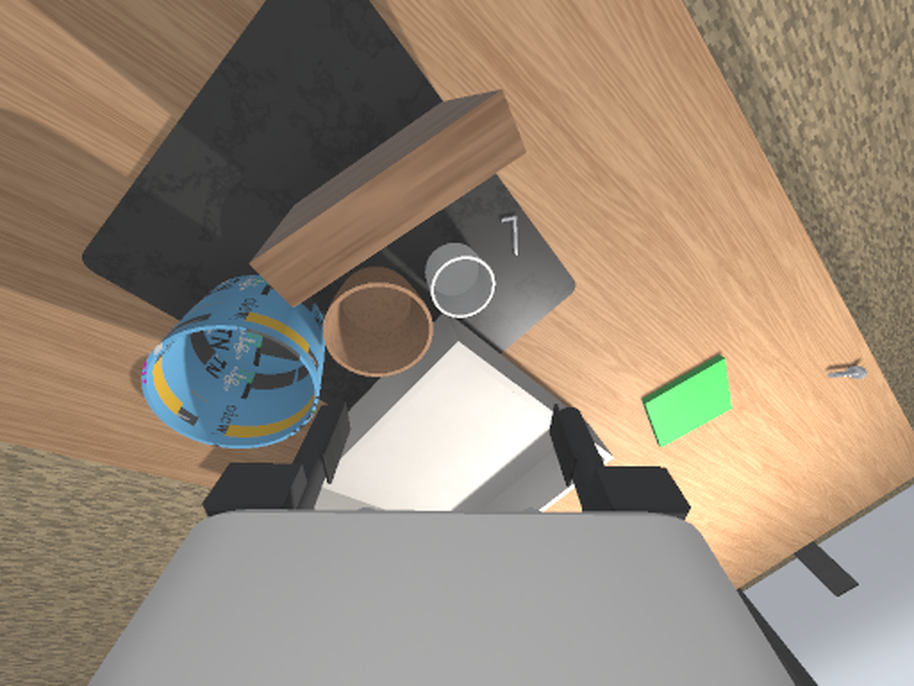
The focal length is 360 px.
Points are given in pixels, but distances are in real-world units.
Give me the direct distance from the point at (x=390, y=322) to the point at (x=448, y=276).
about 7 cm
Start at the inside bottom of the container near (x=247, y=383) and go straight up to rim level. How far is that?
about 8 cm
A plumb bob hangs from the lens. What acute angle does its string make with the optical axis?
about 34 degrees
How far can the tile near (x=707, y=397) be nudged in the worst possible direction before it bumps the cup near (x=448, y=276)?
about 29 cm
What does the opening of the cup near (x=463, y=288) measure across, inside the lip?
about 5 cm
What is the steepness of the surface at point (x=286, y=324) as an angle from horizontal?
about 89 degrees
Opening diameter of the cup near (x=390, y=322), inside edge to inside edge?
about 7 cm
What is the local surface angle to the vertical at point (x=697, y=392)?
about 90 degrees
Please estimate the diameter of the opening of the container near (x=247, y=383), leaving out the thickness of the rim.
about 9 cm
